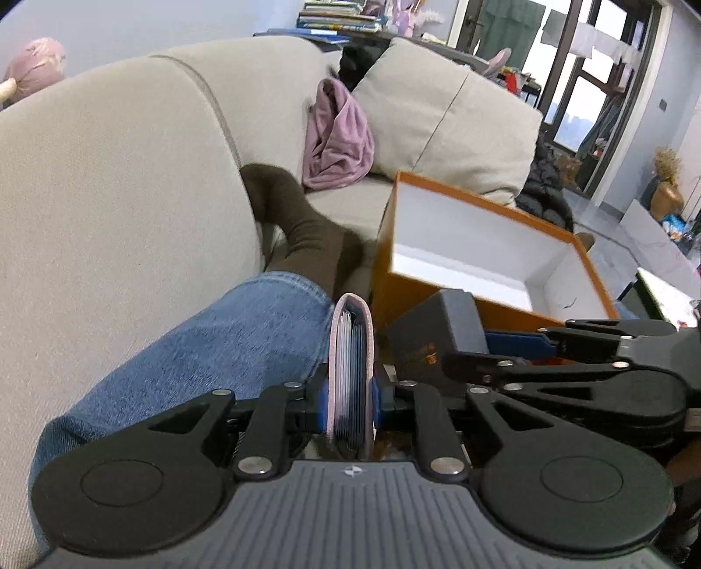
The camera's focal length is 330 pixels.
farther of the point at column 346, row 321 and the point at column 279, row 512: The point at column 346, row 321.
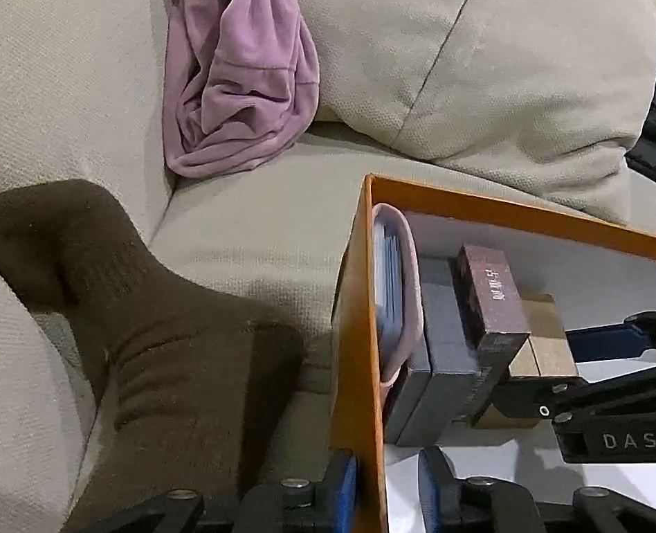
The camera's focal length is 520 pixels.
farther of the point at column 406, row 59 and the point at column 517, row 462: The point at column 406, row 59.
